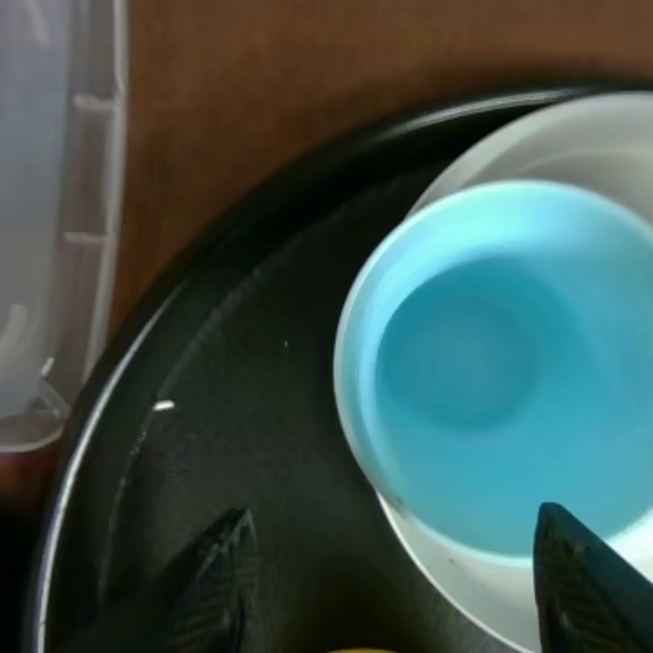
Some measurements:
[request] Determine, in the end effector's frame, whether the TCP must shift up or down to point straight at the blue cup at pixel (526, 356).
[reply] down
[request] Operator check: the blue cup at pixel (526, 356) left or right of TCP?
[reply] right
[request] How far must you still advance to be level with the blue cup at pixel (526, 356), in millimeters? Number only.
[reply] 104
